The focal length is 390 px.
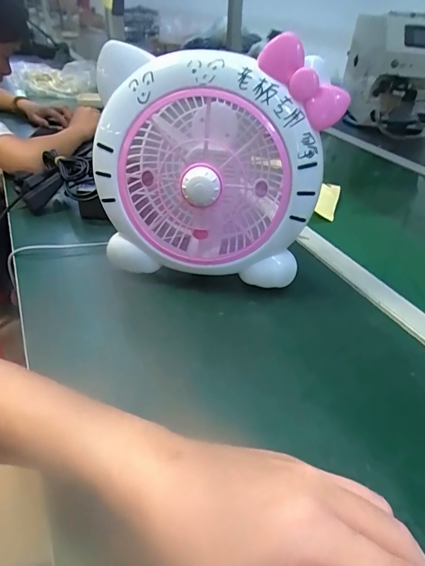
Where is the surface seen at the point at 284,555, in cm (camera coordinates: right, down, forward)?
(2.7, 10.3, 14.6)

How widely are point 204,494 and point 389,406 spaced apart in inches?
10.24

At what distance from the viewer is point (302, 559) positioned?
0.145m

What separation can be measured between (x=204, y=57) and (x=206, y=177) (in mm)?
113

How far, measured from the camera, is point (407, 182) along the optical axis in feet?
3.951

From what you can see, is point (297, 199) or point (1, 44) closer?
point (297, 199)

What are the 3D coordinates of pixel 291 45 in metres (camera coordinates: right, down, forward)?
(0.077, -0.232, 0.376)

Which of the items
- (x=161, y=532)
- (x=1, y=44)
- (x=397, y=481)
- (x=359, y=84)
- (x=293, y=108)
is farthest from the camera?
(x=359, y=84)

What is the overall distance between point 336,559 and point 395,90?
1.185 meters

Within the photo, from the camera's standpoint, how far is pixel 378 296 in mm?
505

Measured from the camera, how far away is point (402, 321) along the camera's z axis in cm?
46.0

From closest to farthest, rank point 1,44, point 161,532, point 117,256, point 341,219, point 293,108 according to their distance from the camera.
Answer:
point 161,532
point 293,108
point 117,256
point 1,44
point 341,219

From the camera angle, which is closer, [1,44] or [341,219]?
[1,44]

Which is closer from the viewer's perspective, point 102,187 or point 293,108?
point 293,108

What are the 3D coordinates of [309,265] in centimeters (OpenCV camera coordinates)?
(13.7, -2.4, 54.3)

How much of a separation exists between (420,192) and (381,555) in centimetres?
126.6

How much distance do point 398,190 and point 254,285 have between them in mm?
963

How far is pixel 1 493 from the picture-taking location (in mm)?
1033

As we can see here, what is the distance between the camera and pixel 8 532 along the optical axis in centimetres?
99.2

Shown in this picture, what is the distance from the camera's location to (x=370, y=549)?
15.0 cm

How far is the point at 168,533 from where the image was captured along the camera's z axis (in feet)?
0.523

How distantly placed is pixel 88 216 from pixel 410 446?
0.544 meters

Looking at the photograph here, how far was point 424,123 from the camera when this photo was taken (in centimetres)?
111.9
